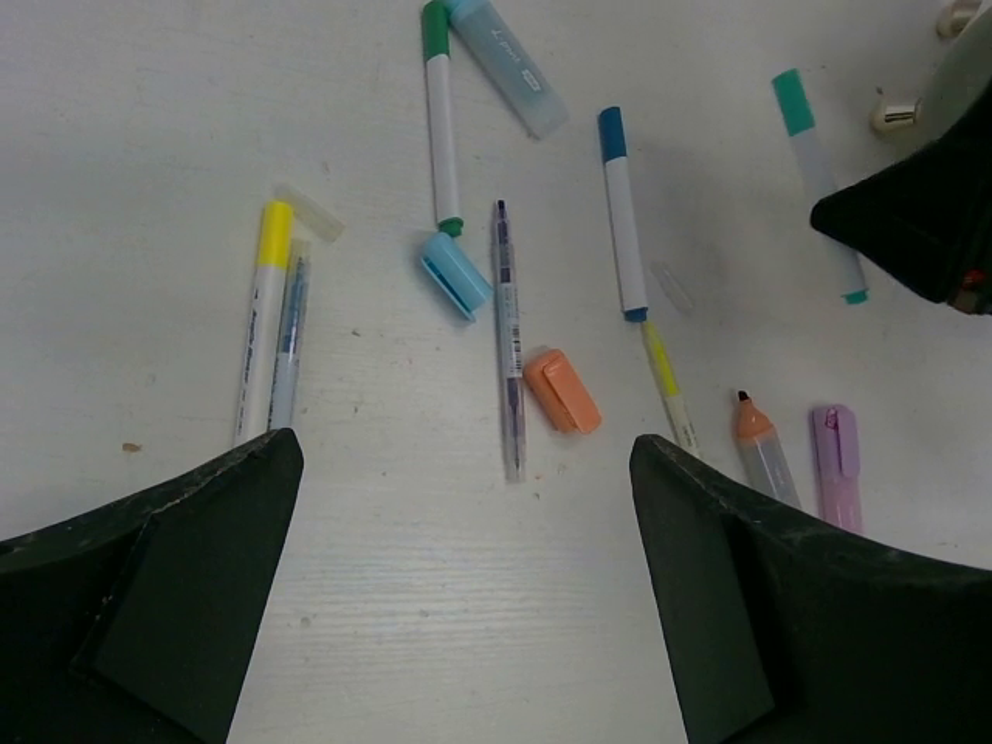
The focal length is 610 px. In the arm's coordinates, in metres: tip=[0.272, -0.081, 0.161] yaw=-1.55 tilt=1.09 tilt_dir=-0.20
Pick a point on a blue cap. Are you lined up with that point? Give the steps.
Blue cap: at (442, 259)
Where the gripper would land if lowered vertically: (355, 458)
Error right in the picture ≈ 0.034 m
Error up in the picture ≈ 0.093 m
Picture right, in the arm's axes = (cos(yaw), sin(yaw)) = (cos(-1.55), sin(-1.55)) = (0.021, -1.000)
Picture up, in the arm's axes = (-sin(yaw), cos(yaw)) = (1.000, 0.021)
Move = error right × picture right + error up × picture up = 0.034 × (0.021, -1.000) + 0.093 × (1.000, 0.021) = (0.094, -0.032) m
Target = tip + move = (0.272, -0.081) + (0.094, -0.032) = (0.366, -0.113) m
Distance to move = √(0.094² + (-0.032)²) = 0.099 m
Lined up (within 0.02 m)? 0.099 ≥ 0.02, so no
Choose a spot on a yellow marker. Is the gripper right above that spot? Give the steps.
Yellow marker: at (662, 371)
Where the gripper would land if lowered vertically: (355, 458)
Error right in the picture ≈ 0.168 m
Error up in the picture ≈ 0.051 m
Picture right, in the arm's axes = (cos(yaw), sin(yaw)) = (cos(-1.55), sin(-1.55)) = (0.021, -1.000)
Picture up, in the arm's axes = (-sin(yaw), cos(yaw)) = (1.000, 0.021)
Move = error right × picture right + error up × picture up = 0.168 × (0.021, -1.000) + 0.051 × (1.000, 0.021) = (0.055, -0.167) m
Target = tip + move = (0.272, -0.081) + (0.055, -0.167) = (0.327, -0.248) m
Distance to move = √(0.055² + (-0.167)²) = 0.176 m
Lined up (within 0.02 m)? 0.176 ≥ 0.02, so no
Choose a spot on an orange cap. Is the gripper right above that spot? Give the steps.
Orange cap: at (563, 396)
Where the gripper would land if lowered vertically: (355, 458)
Error right in the picture ≈ 0.100 m
Error up in the picture ≈ 0.032 m
Picture right, in the arm's axes = (cos(yaw), sin(yaw)) = (cos(-1.55), sin(-1.55)) = (0.021, -1.000)
Picture up, in the arm's axes = (-sin(yaw), cos(yaw)) = (1.000, 0.021)
Move = error right × picture right + error up × picture up = 0.100 × (0.021, -1.000) + 0.032 × (1.000, 0.021) = (0.034, -0.099) m
Target = tip + move = (0.272, -0.081) + (0.034, -0.099) = (0.306, -0.180) m
Distance to move = √(0.034² + (-0.099)²) = 0.105 m
Lined up (within 0.02 m)? 0.105 ≥ 0.02, so no
